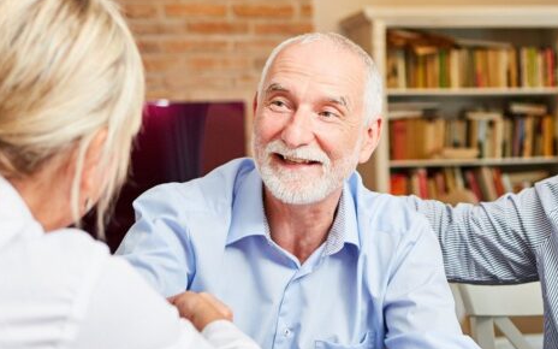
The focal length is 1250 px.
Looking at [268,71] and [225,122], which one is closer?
[268,71]

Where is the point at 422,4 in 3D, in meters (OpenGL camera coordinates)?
(0.79, 0.94, -6.84)

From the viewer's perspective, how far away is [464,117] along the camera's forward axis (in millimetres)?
6649

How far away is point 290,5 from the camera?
636cm

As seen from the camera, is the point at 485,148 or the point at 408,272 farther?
the point at 485,148

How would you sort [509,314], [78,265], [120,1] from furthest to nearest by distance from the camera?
1. [120,1]
2. [509,314]
3. [78,265]

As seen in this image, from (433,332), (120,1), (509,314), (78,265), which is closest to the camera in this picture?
(78,265)

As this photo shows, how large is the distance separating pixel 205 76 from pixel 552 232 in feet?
13.0

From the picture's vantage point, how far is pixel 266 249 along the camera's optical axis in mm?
2221

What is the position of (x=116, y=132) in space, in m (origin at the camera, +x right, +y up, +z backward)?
(-0.17, 0.04, -1.30)

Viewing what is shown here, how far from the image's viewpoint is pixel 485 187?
6.57 m

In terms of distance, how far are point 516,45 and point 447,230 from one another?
4.49m

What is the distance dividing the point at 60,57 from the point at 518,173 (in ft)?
18.5

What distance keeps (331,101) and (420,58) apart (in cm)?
428

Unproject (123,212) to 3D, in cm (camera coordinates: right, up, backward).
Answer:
(-74, -18, -607)

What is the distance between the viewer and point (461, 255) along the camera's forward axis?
2.49 m

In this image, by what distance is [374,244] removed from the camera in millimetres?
2222

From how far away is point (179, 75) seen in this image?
620 cm

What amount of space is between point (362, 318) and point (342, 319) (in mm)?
36

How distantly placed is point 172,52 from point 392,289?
13.7 feet

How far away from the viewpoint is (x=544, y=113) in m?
6.65

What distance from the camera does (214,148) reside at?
20.2 feet

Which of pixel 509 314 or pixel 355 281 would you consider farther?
pixel 509 314
